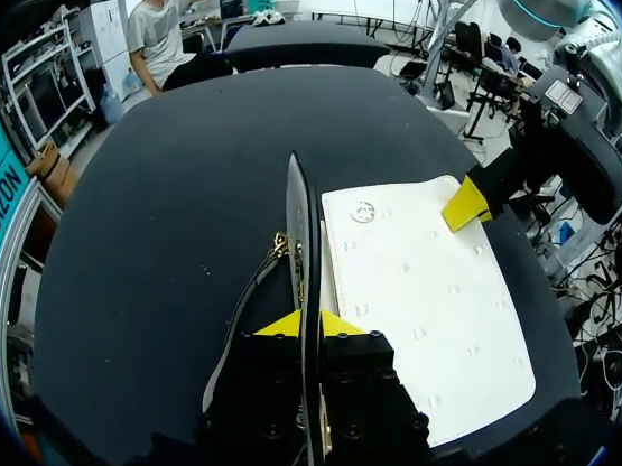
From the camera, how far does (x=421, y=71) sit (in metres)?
1.547

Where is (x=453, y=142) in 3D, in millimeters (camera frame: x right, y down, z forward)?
(234, -147, 319)

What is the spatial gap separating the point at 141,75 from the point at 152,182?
4.459ft

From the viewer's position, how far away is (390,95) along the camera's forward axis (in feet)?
1.330

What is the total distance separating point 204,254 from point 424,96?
197.7cm

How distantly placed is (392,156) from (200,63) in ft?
4.594

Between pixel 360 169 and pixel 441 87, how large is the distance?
1.778 meters

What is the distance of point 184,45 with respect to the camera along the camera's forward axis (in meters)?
0.979

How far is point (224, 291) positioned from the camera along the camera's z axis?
18.5 cm

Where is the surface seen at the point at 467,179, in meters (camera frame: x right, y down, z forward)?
(0.113, -0.038, 0.140)

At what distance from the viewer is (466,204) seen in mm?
149

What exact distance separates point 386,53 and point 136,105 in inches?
39.12

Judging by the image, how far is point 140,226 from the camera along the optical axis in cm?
22.2

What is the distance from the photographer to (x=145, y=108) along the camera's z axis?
1.378 feet

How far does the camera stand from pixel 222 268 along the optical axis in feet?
0.648

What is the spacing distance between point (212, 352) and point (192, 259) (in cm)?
8.9

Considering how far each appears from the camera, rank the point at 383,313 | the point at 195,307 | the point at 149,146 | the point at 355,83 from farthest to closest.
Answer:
the point at 355,83 → the point at 149,146 → the point at 195,307 → the point at 383,313

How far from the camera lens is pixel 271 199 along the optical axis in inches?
9.49

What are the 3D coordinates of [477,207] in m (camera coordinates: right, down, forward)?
(0.121, -0.018, 0.141)

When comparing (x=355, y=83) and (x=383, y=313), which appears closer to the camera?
(x=383, y=313)

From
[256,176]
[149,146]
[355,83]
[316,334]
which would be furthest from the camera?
[355,83]

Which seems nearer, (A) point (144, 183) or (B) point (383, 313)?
(B) point (383, 313)
